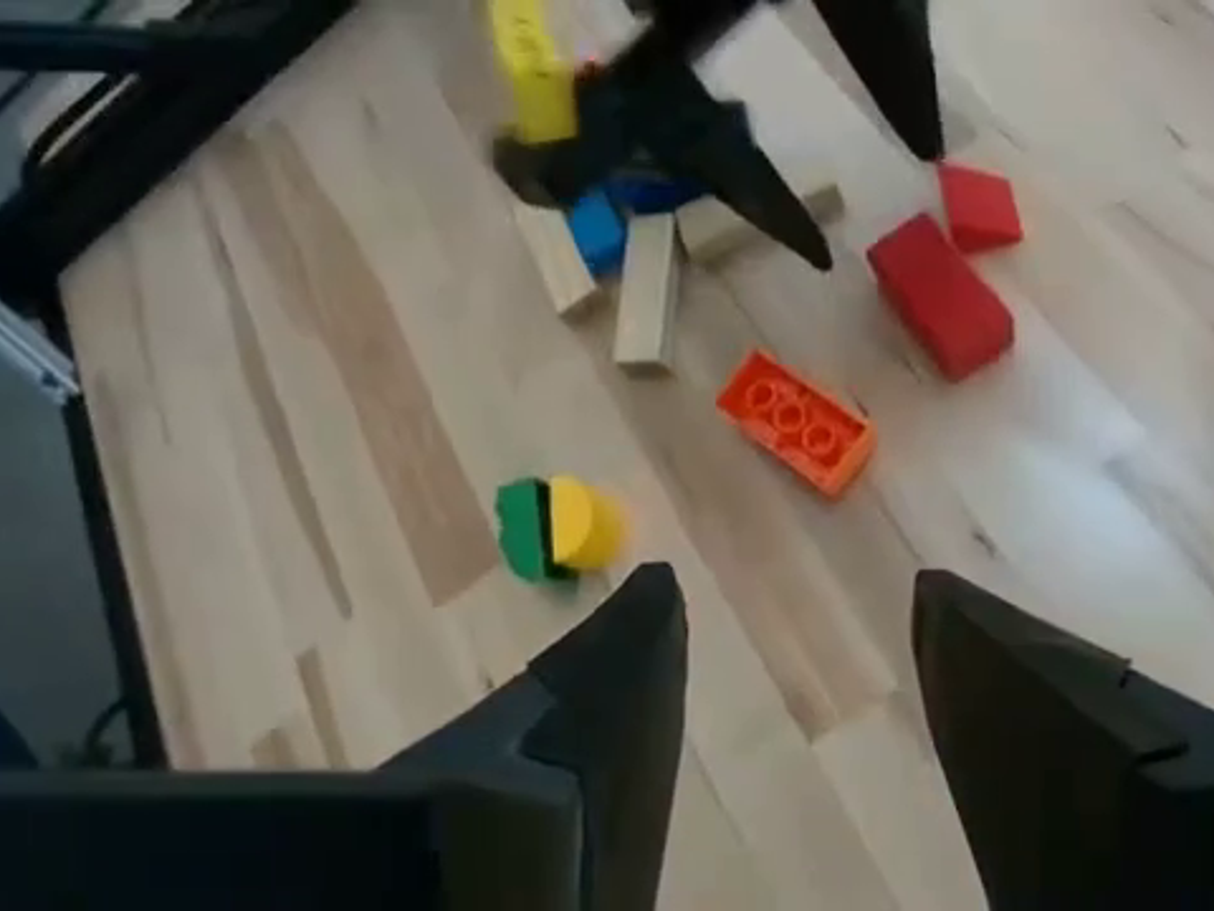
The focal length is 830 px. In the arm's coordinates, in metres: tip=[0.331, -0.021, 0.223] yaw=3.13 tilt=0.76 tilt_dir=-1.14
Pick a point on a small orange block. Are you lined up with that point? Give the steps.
Small orange block: at (780, 408)
Going straight down, the gripper lands at: (988, 687)
Gap right in the picture: about -0.071 m
Gap up in the picture: about 0.113 m
Picture right, in the arm's axes = (cos(yaw), sin(yaw)) = (cos(3.13), sin(3.13)) = (-1.000, 0.012)
Picture up, in the arm's axes = (-sin(yaw), cos(yaw)) = (-0.012, -1.000)
Move = gap right * picture right + gap up * picture up = -0.071 * (-1.000, 0.012) + 0.113 * (-0.012, -1.000) = (0.070, -0.114) m
New position = tip + move = (0.331, -0.021) + (0.070, -0.114) = (0.401, -0.135) m
Length of the move = sqrt(0.070^2 + (-0.114)^2) = 0.134 m
Lined up (within 0.02 m)? 0.134 >= 0.02, so no
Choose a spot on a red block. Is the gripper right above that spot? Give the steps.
Red block: at (954, 315)
Going straight down, the gripper lands at: (988, 687)
Gap right in the picture: about 0.003 m
Gap up in the picture: about 0.139 m
Picture right, in the arm's axes = (cos(yaw), sin(yaw)) = (cos(3.13), sin(3.13)) = (-1.000, 0.012)
Picture up, in the arm's axes = (-sin(yaw), cos(yaw)) = (-0.012, -1.000)
Move = gap right * picture right + gap up * picture up = 0.003 * (-1.000, 0.012) + 0.139 * (-0.012, -1.000) = (-0.005, -0.139) m
New position = tip + move = (0.331, -0.021) + (-0.005, -0.139) = (0.326, -0.160) m
Length of the move = sqrt((-0.005)^2 + (-0.139)^2) = 0.139 m
Lined up (within 0.02 m)? 0.139 >= 0.02, so no
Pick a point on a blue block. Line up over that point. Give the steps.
Blue block: at (595, 223)
Going straight down, the gripper lands at: (988, 687)
Gap right in the picture: about -0.168 m
Gap up in the picture: about 0.227 m
Picture right, in the arm's axes = (cos(yaw), sin(yaw)) = (cos(3.13), sin(3.13)) = (-1.000, 0.012)
Picture up, in the arm's axes = (-sin(yaw), cos(yaw)) = (-0.012, -1.000)
Move = gap right * picture right + gap up * picture up = -0.168 * (-1.000, 0.012) + 0.227 * (-0.012, -1.000) = (0.165, -0.229) m
New position = tip + move = (0.331, -0.021) + (0.165, -0.229) = (0.496, -0.250) m
Length of the move = sqrt(0.165^2 + (-0.229)^2) = 0.282 m
Lined up already (within 0.02 m)? 0.282 >= 0.02, so no
